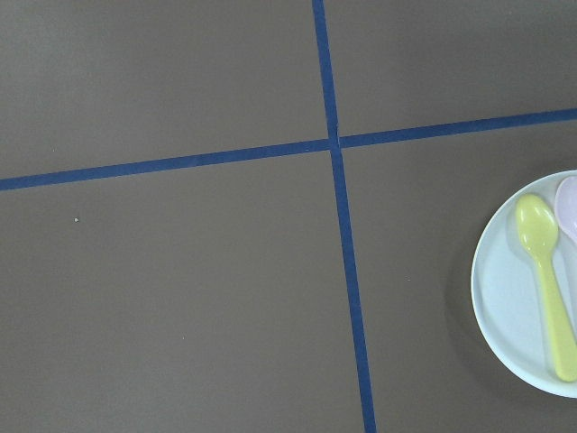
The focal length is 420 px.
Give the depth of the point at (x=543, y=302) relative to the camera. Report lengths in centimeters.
35.2 centimeters
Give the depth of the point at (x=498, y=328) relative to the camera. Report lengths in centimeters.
35.2 centimeters
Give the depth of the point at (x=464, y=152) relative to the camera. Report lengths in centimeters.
36.3 centimeters
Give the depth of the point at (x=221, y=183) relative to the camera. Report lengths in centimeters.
36.6 centimeters
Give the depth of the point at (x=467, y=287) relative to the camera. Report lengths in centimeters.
36.3 centimeters
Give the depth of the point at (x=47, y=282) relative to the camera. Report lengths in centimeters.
36.9 centimeters
